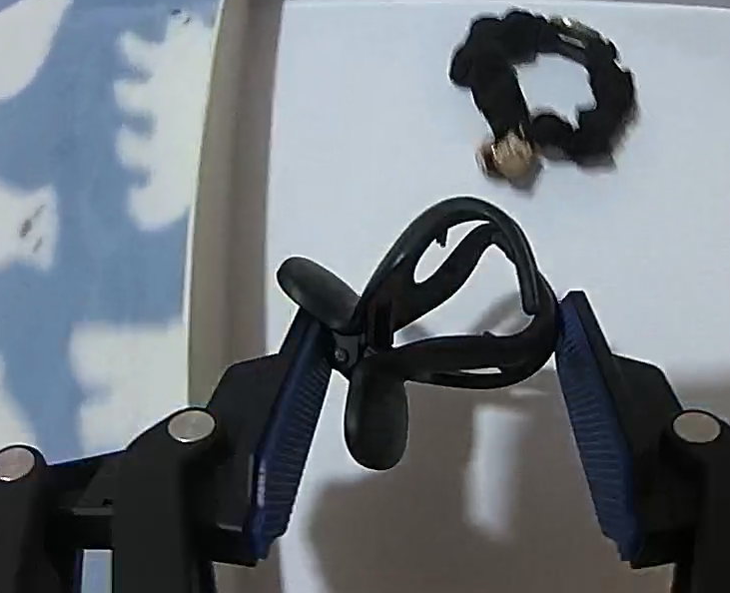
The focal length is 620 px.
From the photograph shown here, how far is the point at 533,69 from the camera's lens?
209mm

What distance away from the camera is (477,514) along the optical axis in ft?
0.549

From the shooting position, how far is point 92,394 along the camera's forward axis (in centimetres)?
17.8

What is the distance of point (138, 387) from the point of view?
17.9 centimetres

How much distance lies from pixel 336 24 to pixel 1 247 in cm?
15.0

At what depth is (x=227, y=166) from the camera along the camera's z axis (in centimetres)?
18.5

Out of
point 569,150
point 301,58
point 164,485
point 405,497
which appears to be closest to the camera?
point 164,485

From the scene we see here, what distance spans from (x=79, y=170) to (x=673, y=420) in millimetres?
198

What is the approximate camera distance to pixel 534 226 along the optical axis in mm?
192

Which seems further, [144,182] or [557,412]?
[144,182]

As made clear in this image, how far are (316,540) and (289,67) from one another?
0.522 ft

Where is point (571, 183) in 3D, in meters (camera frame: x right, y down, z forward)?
(0.069, -0.037, 0.196)

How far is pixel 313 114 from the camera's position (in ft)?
0.675

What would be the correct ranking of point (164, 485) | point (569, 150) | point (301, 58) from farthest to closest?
point (301, 58) → point (569, 150) → point (164, 485)

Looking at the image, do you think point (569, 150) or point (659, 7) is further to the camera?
point (659, 7)

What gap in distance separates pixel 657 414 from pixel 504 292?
108mm

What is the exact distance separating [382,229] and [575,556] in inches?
4.60

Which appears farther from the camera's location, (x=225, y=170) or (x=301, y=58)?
(x=301, y=58)

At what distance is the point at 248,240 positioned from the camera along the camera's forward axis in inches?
7.48

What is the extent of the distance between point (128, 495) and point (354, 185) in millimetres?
144

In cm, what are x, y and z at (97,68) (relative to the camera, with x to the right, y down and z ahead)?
(-10.7, -8.3, 21.3)

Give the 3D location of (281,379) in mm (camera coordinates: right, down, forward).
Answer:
(-13, 13, 94)

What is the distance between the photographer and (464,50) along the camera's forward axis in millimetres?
193
